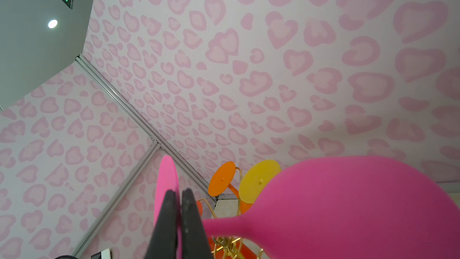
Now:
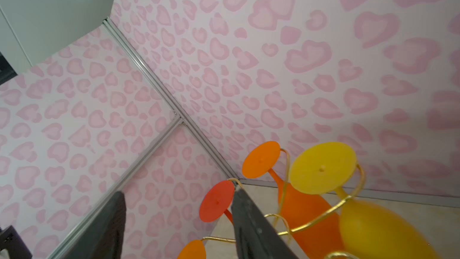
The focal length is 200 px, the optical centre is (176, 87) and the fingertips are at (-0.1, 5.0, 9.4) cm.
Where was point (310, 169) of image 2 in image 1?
[253, 183]
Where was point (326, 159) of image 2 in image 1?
[263, 174]
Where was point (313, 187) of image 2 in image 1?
[253, 197]
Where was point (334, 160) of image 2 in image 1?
[267, 174]
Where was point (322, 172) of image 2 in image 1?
[260, 184]
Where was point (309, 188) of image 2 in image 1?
[251, 199]
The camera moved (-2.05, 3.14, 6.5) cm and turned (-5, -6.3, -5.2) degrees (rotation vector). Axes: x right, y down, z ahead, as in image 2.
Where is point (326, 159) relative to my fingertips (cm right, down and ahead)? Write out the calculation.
In image 1: (263, 174)
Lens distortion: small
Without the rotation = (263, 174) rotated by (5, 6.3, 5.2) degrees = (279, 166)
Shift in x = 279 − 326 = -47 px
Pixels from centre = 279 − 176 = 103 px
Depth = (focal length × move right − pixels from centre × move ahead) / shift = (200 × (-2.05) − 103 × 6.5) / (-47) = (-410 − 669.5) / (-47) = -1079.5 / (-47) = 23.0 cm
Right of the camera ≈ 17.2 cm
Down from the camera ≈ 7.7 cm
From the fingertips = (right, down, depth) − fingertips = (17.2, 7.7, 23.0) − (-0.1, 5.0, 9.4) = (17.3, 2.7, 13.6) cm
Would closing now pinch that exact spot? no
